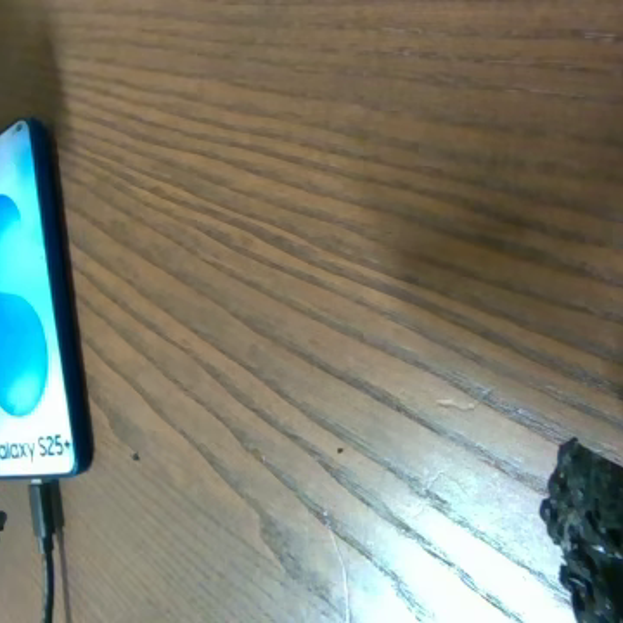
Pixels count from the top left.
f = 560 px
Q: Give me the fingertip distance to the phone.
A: 188 millimeters
